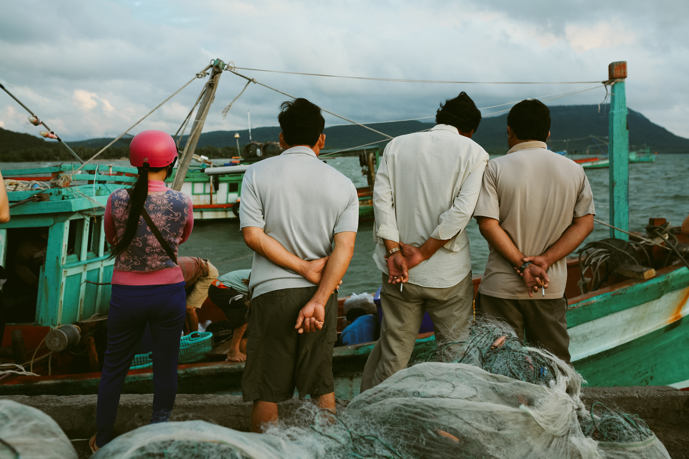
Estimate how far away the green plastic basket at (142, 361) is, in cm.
403.5
